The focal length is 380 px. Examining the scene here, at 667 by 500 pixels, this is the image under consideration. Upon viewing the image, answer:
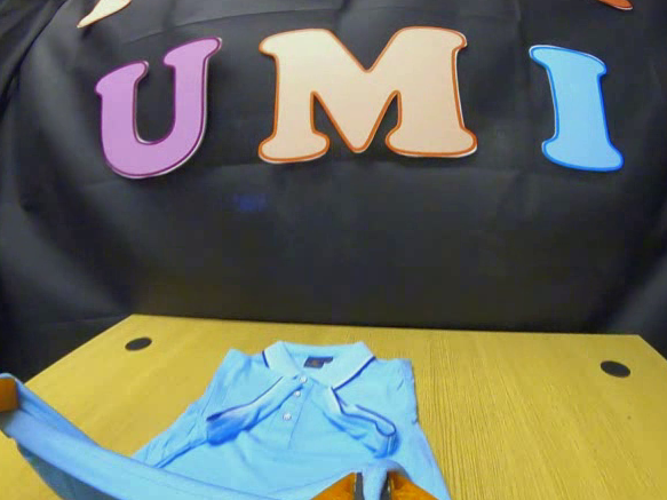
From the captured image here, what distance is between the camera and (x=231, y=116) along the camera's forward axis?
59.3 centimetres

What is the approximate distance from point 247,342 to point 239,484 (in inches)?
12.94

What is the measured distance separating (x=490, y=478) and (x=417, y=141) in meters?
0.545

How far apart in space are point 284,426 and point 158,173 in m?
0.540

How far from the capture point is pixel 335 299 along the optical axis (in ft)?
2.097

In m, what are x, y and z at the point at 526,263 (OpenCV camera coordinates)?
(0.333, 0.015, 0.574)

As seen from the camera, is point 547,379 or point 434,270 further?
point 434,270

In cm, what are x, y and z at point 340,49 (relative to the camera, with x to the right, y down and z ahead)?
(0.0, -40.5, 55.5)

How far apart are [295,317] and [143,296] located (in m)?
0.337

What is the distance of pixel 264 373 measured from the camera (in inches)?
18.42

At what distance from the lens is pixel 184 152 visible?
0.604 m

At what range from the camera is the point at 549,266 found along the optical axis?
0.567 meters

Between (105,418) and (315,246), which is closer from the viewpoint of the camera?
(105,418)

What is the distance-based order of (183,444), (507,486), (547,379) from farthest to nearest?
(547,379)
(183,444)
(507,486)

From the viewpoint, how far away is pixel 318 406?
0.394 metres

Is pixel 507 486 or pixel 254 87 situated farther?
pixel 254 87

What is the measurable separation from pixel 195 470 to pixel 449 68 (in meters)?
0.737

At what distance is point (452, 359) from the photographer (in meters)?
0.492

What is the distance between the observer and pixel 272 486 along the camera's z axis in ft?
0.873

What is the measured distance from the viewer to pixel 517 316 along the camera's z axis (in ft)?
1.940

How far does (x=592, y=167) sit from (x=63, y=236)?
3.514 feet

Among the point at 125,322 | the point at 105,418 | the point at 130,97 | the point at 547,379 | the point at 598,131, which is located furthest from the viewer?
the point at 125,322

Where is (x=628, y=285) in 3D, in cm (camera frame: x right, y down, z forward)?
(57.7, 4.5, 54.9)
